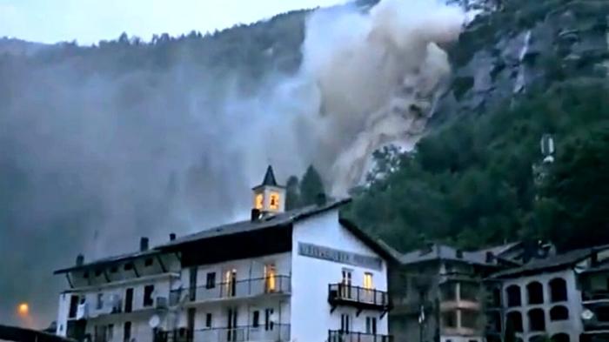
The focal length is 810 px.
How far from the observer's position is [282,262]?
4447cm

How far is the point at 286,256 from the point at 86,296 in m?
21.3

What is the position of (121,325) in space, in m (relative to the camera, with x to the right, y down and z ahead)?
(-12.39, 10.42, 54.62)

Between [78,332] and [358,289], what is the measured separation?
21796 mm

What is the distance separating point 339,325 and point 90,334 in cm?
2067

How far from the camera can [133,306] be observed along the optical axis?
54.0 meters

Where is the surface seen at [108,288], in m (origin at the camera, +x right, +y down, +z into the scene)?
(-13.77, 8.24, 56.69)

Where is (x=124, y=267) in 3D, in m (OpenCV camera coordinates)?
(-12.51, 6.72, 56.22)

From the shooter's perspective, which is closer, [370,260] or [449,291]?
[370,260]

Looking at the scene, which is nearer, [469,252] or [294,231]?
[294,231]

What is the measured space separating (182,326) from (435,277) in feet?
85.4

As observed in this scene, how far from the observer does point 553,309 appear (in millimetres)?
63344

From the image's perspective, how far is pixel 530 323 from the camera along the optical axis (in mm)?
65438

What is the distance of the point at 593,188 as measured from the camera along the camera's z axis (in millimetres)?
73812

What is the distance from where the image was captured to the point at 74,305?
59.3 metres

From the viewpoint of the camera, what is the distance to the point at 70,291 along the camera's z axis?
196 feet

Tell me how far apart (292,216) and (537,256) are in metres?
35.8

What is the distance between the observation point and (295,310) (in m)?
43.5

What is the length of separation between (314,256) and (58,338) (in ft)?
113

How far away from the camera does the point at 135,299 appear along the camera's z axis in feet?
178

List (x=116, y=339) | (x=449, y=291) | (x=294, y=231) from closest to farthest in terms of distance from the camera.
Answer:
1. (x=294, y=231)
2. (x=116, y=339)
3. (x=449, y=291)

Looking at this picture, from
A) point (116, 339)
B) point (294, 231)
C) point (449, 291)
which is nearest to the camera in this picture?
point (294, 231)

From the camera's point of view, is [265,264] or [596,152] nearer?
[265,264]
